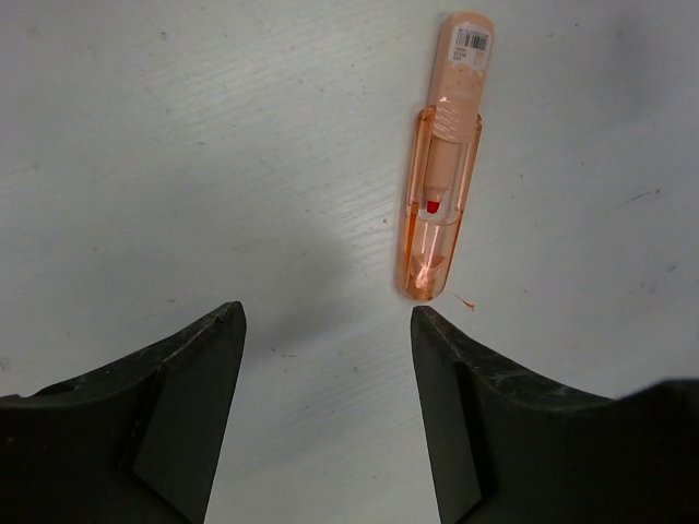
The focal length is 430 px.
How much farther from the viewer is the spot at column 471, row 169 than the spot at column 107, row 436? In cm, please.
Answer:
The spot at column 471, row 169 is farther by 11.8 centimetres.
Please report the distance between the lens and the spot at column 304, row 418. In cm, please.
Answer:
Looks like 20.5 centimetres.
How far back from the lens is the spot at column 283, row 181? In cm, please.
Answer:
Roughly 17.5 centimetres.
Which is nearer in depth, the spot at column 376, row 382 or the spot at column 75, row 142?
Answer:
The spot at column 75, row 142 is closer to the camera.
